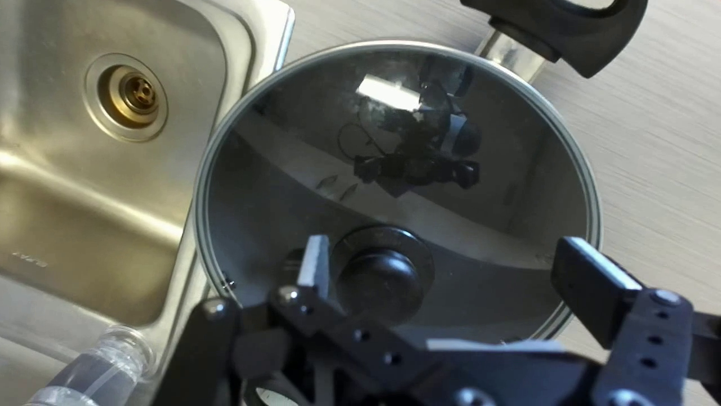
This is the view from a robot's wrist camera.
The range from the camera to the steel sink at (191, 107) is 51.8 centimeters.
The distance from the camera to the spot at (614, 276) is 12.8 centimeters.
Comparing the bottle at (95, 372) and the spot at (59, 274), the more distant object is the spot at (59, 274).
